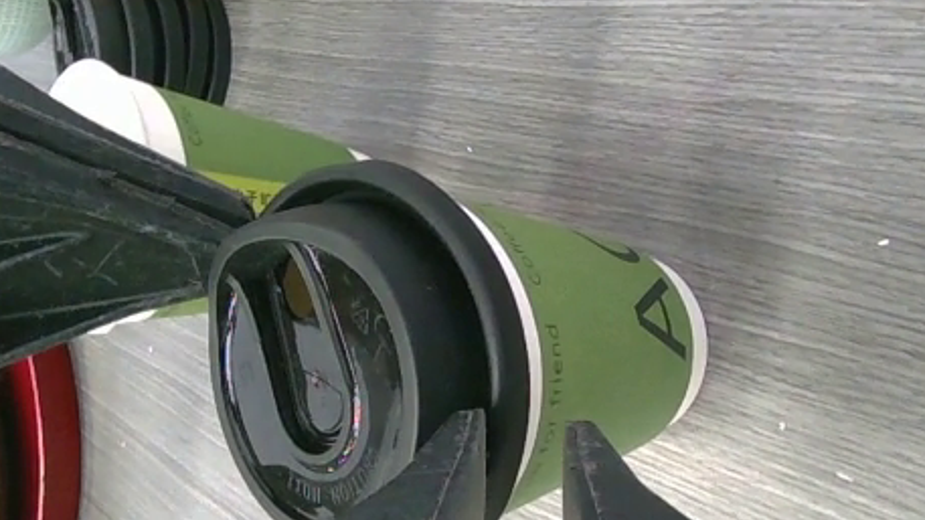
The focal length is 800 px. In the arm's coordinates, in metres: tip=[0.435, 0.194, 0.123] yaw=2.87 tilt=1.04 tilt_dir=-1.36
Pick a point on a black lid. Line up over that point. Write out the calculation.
Black lid: at (345, 320)
Spot straight below the gripper: (521, 436)
Error right in the image ~ -0.032 m
Error up in the image ~ 0.022 m
Image right, in the arm's axes = (cos(yaw), sin(yaw)) = (cos(2.87), sin(2.87)) = (-0.963, 0.268)
Image up, in the arm's axes = (-sin(yaw), cos(yaw)) = (-0.268, -0.963)
Move = error right * image right + error up * image up = -0.032 * (-0.963, 0.268) + 0.022 * (-0.268, -0.963) = (0.025, -0.030) m
Target = tip + move = (0.435, 0.194) + (0.025, -0.030) = (0.460, 0.164) m
Distance to move = sqrt(0.025**2 + (-0.030)**2) = 0.039 m
Already lined up (within 0.02 m)? 0.039 >= 0.02, so no
